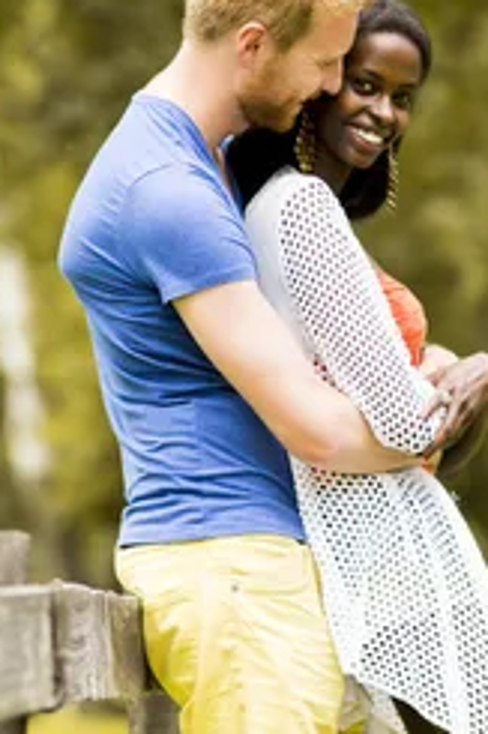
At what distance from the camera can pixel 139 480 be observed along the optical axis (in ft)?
27.0

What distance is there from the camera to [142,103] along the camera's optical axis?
808 centimetres

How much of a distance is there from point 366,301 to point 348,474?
1.11 ft

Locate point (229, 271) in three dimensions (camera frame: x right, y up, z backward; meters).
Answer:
(-0.02, 0.15, -7.65)

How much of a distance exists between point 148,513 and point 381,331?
0.49 meters

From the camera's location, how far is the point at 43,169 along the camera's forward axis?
41.4 m

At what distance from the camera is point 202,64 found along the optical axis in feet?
26.6

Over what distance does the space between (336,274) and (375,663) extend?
2.04ft

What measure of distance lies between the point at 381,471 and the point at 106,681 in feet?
2.37

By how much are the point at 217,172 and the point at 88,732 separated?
213 feet

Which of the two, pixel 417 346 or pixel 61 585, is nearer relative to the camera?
pixel 61 585

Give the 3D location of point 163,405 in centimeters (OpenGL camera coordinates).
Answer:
(-13, -6, -812)

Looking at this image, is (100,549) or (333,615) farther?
(100,549)

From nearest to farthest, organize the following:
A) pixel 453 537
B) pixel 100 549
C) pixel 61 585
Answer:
pixel 61 585 → pixel 453 537 → pixel 100 549

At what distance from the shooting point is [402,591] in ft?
26.6

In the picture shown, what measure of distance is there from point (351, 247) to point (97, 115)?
2563 cm

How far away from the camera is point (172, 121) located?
8.00 metres

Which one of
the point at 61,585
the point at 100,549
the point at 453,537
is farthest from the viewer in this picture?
the point at 100,549

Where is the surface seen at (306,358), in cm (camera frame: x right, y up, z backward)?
(10, 1, -804)

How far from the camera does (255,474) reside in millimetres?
8139

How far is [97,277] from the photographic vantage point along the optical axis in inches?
316

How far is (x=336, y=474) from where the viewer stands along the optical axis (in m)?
8.23
